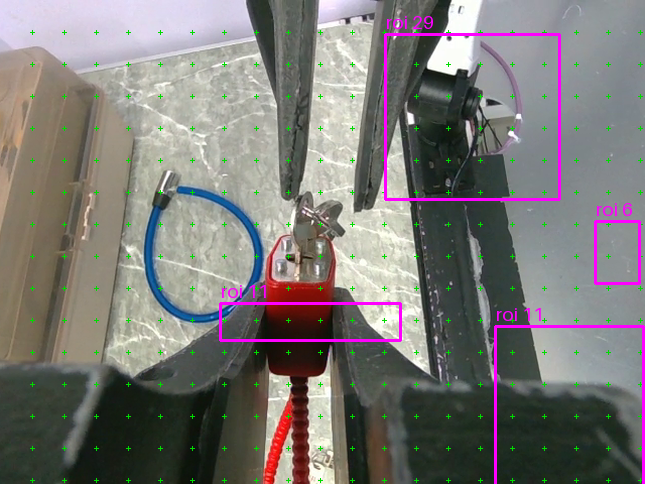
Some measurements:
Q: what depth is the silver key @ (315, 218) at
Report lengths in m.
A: 0.120 m.
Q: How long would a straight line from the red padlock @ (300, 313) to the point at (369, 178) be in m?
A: 0.040 m.
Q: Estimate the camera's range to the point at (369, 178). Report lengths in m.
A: 0.106 m.
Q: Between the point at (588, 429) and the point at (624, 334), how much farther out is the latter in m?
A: 0.480 m.
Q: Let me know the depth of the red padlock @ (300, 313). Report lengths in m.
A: 0.116 m.
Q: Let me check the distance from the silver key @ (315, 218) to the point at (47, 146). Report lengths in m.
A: 0.583 m.
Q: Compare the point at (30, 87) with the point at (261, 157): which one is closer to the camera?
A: The point at (30, 87).
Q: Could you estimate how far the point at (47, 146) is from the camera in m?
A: 0.566 m.
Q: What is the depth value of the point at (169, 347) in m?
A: 0.615 m.
